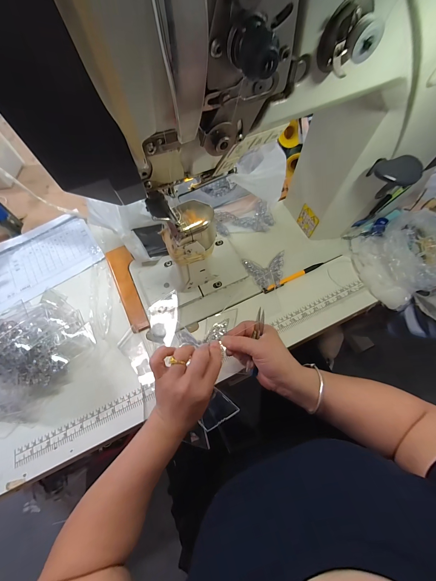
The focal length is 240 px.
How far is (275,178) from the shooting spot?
0.499m

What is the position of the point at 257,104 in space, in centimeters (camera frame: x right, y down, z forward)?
(3.1, -14.3, 18.5)

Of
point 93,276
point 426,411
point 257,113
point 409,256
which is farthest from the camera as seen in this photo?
point 93,276

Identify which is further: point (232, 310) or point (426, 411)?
point (232, 310)

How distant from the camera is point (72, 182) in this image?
182 millimetres

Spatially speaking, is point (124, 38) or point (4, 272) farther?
point (4, 272)

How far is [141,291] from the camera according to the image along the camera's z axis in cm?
47.0

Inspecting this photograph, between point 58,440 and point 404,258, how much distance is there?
2.029 ft

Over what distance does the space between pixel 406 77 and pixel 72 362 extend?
0.575m

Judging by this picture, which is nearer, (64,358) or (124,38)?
(124,38)

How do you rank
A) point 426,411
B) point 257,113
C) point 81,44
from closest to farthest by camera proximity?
point 81,44 → point 257,113 → point 426,411

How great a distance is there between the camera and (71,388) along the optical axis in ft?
1.332

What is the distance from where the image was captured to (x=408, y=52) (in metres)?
0.200

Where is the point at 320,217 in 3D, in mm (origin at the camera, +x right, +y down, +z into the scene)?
(193, -138, 453)

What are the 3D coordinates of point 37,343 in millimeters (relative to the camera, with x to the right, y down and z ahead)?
(-283, 84, 377)

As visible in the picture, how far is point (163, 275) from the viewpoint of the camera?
1.566 feet

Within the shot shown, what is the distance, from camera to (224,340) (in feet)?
1.110

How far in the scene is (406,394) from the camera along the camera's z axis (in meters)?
0.335

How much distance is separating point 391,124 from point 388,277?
249mm

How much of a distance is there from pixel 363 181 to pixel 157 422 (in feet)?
1.491

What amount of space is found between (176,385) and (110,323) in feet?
0.784

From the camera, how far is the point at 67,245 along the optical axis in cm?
56.6

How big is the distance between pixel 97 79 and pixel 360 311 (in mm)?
493
